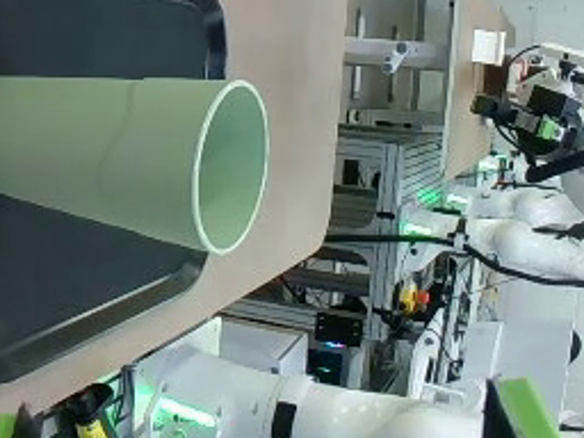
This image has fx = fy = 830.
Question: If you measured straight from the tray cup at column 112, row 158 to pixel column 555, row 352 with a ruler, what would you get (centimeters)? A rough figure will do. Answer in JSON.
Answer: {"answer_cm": 239}

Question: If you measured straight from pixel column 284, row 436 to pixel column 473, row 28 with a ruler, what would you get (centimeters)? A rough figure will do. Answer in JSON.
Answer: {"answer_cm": 173}

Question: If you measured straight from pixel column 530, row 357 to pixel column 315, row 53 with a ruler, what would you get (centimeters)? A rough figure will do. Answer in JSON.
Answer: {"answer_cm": 185}

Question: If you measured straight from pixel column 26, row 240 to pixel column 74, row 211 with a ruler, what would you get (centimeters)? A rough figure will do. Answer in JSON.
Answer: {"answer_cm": 12}

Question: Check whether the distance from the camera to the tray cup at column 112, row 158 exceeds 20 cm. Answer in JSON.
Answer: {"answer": true}

